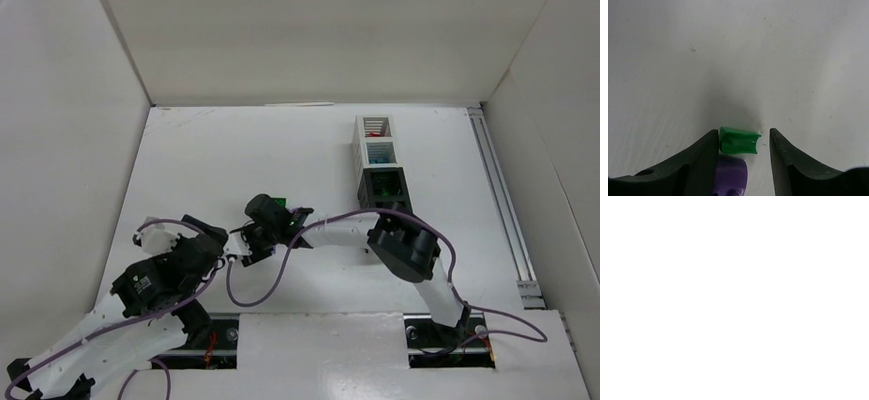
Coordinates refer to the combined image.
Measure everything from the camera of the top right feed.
farther-by the surface at [801, 43] vs the surface at [646, 94]:
1.3 in
the purple lego at pixel [730, 189] camera range:
5.6 in
the purple lego at pixel [730, 189] / the small green lego at pixel [737, 141] distance:
1.3 in
the small green lego at pixel [737, 141] distance from viewpoint:
5.8 in
